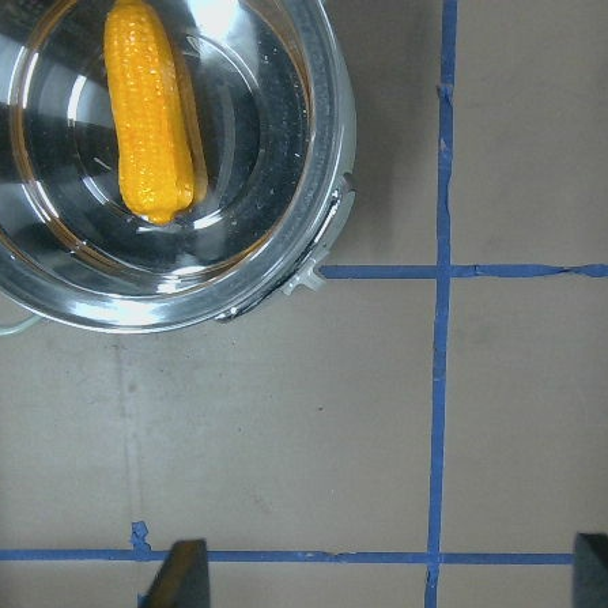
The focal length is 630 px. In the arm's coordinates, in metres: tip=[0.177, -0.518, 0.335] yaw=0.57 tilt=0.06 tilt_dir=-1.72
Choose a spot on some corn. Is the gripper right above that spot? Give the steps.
Corn: at (157, 177)
Spot straight below the gripper: (373, 344)
Error right in the picture ≈ -0.134 m
Error up in the picture ≈ 0.121 m
Picture right, in the arm's axes = (cos(yaw), sin(yaw)) = (cos(0.57), sin(0.57)) = (0.842, 0.540)
Picture up, in the arm's axes = (-sin(yaw), cos(yaw)) = (-0.540, 0.842)
Move = error right · picture right + error up · picture up = -0.134 · (0.842, 0.540) + 0.121 · (-0.540, 0.842) = (-0.178, 0.030) m
Goal = tip + move = (0.177, -0.518) + (-0.178, 0.030) = (-0.001, -0.488) m
Distance to move = √((-0.178)² + 0.030²) = 0.181 m
Lined up (within 0.02 m)? 0.181 ≥ 0.02, so no
